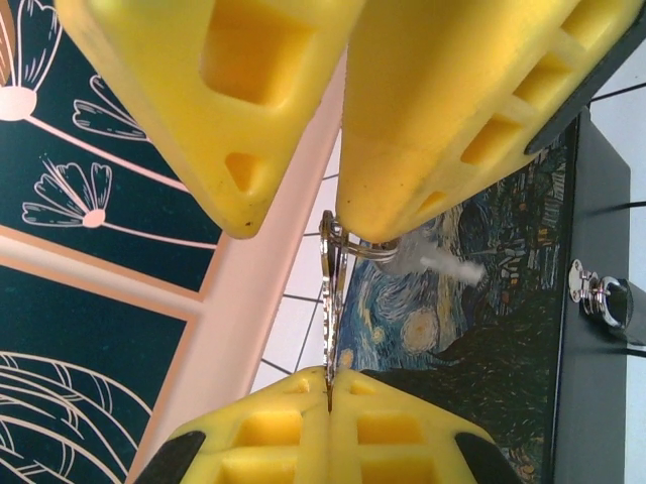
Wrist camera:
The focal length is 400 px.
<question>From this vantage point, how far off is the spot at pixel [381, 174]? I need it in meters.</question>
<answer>~0.078 m</answer>
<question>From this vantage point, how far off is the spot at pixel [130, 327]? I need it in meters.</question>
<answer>~0.538 m</answer>
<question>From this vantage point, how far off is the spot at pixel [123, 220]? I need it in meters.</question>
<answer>~0.538 m</answer>
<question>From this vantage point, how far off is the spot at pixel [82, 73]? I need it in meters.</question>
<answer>~0.518 m</answer>
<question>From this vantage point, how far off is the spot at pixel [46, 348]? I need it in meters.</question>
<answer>~0.487 m</answer>
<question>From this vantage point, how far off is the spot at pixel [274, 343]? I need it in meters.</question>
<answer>~0.581 m</answer>
